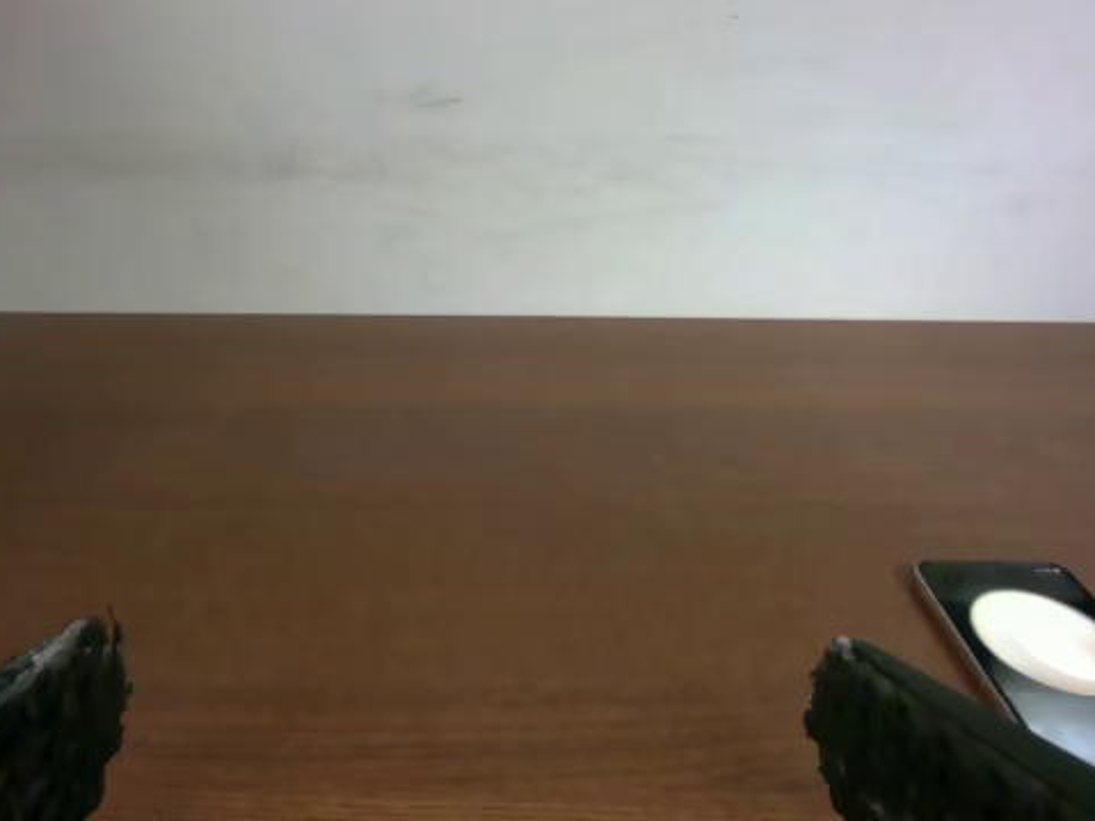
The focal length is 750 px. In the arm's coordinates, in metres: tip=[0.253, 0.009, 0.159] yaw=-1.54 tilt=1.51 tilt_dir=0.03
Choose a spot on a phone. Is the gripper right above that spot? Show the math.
Phone: pixel (1073, 680)
Going straight down, the gripper lands: below the picture
Gap right in the picture ~ 0.234 m
Gap up in the picture ~ 0.138 m
Picture right, in the arm's axes = (cos(yaw), sin(yaw)) = (cos(-1.54), sin(-1.54)) = (0.031, -1.000)
Picture up, in the arm's axes = (-sin(yaw), cos(yaw)) = (1.000, 0.031)
Move = gap right * picture right + gap up * picture up = 0.234 * (0.031, -1.000) + 0.138 * (1.000, 0.031) = (0.145, -0.230) m
Target = tip + move = (0.253, 0.009) + (0.145, -0.230) = (0.398, -0.221) m
Distance to move = sqrt(0.145**2 + (-0.230)**2) = 0.272 m
Lined up (within 0.02 m)? 0.272 >= 0.02, so no
